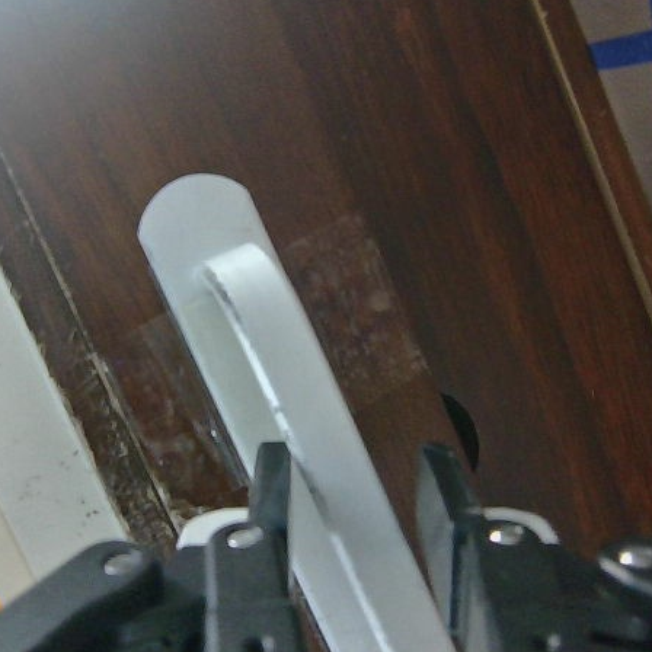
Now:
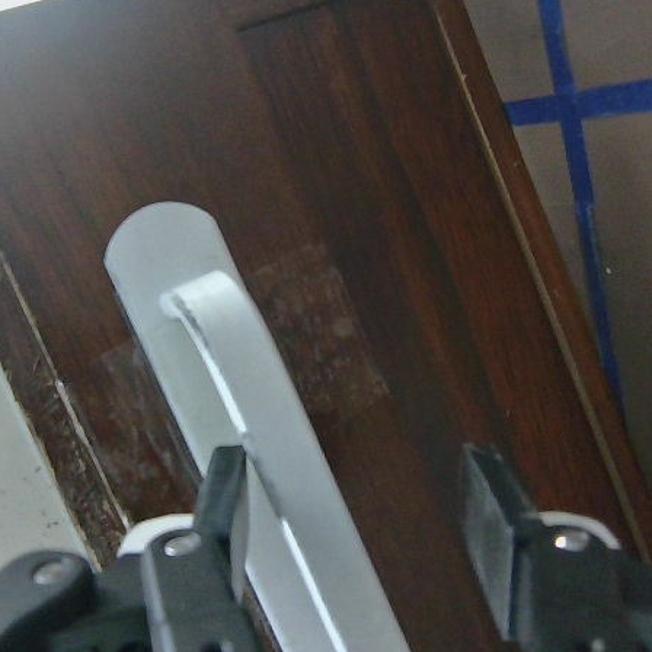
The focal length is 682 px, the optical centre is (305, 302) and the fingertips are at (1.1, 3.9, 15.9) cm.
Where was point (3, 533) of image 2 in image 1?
[39, 523]
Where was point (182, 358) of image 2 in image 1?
[215, 332]
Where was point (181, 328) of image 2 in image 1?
[213, 301]
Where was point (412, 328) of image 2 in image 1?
[486, 297]
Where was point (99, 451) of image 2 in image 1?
[138, 431]
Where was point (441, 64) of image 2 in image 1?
[519, 2]
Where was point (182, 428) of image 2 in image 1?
[217, 403]
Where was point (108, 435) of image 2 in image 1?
[145, 411]
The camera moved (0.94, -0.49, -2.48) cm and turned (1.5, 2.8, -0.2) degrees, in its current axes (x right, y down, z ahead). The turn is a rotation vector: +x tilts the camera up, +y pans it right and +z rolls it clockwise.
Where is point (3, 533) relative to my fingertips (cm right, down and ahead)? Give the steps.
Match in image 1: (39, 523)
Lens distortion: small, but the point shifts too little to triangulate reliably
Estimated depth: about 21.4 cm
Right of the camera = (x - centre x) * depth / focal length = (3 - 305) * 21.4 / 682 = -9.5 cm
Down from the camera = (y - centre y) * depth / focal length = (533 - 302) * 21.4 / 682 = 7.2 cm
From the fingertips = (right, down, depth) - fingertips = (-9.5, 7.2, 21.4) - (1.1, 3.9, 15.9) = (-10.6, 3.3, 5.5) cm
If I closed now, would that point be between the fingertips? no
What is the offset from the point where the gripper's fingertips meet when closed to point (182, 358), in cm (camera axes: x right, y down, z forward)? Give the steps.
Match in image 1: (215, 332)
Lens distortion: small
Corrected for the turn = (215, 332) rotated by (-1.5, -2.8, 0.2) degrees = (181, 350)
Disparity in y = 350 - 358 = -8 px, too small to triangulate
Estimated depth: about 18.6 cm
Right of the camera = (x - centre x) * depth / focal length = (182 - 305) * 18.6 / 682 = -3.4 cm
Down from the camera = (y - centre y) * depth / focal length = (358 - 302) * 18.6 / 682 = 1.5 cm
From the fingertips = (right, down, depth) - fingertips = (-3.4, 1.5, 18.6) - (1.1, 3.9, 15.9) = (-4.5, -2.4, 2.7) cm
If I closed now, would that point be between the fingertips? no
